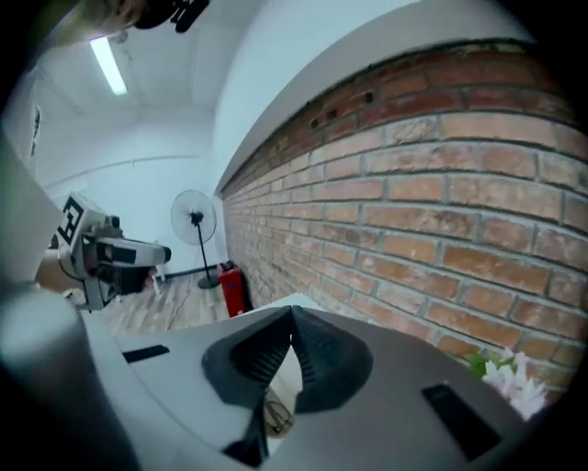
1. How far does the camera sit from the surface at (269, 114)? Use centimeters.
38.1 cm
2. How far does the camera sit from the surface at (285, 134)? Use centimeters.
51.1 cm
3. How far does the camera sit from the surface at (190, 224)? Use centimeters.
168.2 cm
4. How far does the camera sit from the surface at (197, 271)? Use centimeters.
221.4 cm
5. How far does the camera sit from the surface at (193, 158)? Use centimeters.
187.7 cm
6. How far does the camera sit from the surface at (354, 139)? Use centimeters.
28.7 cm
